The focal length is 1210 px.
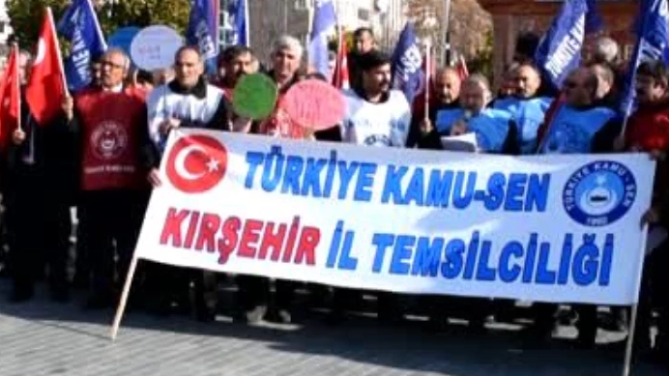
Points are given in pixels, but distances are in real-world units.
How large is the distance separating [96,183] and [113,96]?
0.69 meters

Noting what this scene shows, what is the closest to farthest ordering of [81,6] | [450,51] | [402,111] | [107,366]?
[107,366], [402,111], [81,6], [450,51]

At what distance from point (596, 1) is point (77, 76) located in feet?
15.6

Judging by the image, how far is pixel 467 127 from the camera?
855cm

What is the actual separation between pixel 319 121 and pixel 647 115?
227 cm

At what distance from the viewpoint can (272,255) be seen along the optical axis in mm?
8336

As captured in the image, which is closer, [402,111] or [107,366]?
[107,366]

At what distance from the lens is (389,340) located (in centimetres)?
852

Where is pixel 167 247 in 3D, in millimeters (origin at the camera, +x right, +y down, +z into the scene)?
(-1167, 420, 8535)

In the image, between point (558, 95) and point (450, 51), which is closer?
point (558, 95)

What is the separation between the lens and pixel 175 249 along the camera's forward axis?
8532 millimetres

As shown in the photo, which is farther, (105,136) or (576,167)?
(105,136)

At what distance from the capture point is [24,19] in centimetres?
2598

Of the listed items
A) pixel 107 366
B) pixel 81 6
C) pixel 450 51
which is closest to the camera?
pixel 107 366

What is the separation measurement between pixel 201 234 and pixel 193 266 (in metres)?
0.23

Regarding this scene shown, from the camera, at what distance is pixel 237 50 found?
9.78 m

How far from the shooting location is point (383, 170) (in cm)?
817

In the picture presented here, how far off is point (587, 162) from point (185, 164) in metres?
2.85

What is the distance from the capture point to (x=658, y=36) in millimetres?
8153

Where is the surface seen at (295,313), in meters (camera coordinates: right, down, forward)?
(-0.30, 0.98, 9.44)

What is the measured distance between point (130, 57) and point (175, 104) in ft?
7.51

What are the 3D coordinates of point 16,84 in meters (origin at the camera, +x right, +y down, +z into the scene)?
(-2.66, -0.87, 10.24)

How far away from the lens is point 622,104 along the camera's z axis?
26.4 feet
